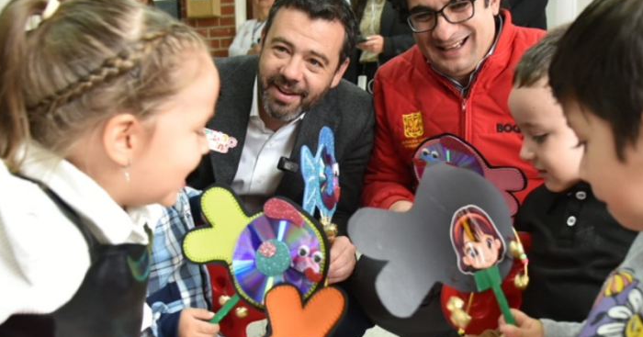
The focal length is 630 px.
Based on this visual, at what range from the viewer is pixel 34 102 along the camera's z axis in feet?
2.43

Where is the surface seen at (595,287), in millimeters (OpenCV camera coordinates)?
(438, 191, 998)

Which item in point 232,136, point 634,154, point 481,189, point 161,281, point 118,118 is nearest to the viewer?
point 634,154

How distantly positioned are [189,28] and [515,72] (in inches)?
21.6

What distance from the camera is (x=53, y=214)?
0.69 metres

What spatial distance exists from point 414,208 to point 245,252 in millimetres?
290

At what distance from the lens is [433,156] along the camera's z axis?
3.89 ft

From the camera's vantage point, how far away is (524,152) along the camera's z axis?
1.02m

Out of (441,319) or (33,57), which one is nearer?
(33,57)

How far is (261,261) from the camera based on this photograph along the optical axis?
1.03m

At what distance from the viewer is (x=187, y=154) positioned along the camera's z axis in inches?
31.2

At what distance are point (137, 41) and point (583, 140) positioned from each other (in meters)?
0.52

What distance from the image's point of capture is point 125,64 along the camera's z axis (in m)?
0.74

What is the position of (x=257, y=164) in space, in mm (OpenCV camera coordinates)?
(-150, -8, 1490)

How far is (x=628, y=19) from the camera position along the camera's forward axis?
23.9 inches

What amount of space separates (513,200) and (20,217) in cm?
79

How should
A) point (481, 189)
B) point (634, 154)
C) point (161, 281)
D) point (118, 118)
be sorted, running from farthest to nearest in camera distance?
1. point (161, 281)
2. point (481, 189)
3. point (118, 118)
4. point (634, 154)

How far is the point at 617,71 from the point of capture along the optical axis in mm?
610

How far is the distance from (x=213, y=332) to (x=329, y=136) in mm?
521

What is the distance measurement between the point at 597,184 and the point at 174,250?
77 centimetres

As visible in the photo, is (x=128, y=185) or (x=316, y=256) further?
(x=316, y=256)

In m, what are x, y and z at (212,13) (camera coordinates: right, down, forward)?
(-0.82, -1.17, 4.81)

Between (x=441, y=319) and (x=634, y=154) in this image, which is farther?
(x=441, y=319)
